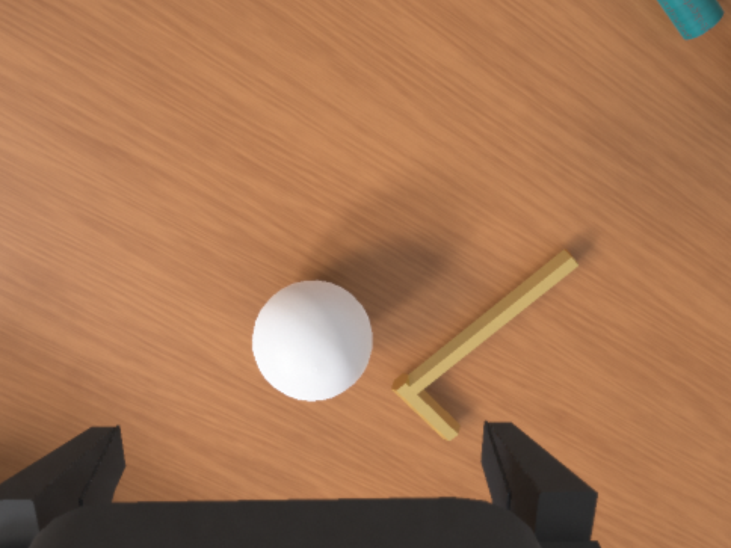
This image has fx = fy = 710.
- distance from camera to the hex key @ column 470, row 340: 0.274 meters
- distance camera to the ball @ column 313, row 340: 0.233 meters
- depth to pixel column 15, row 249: 0.255 meters
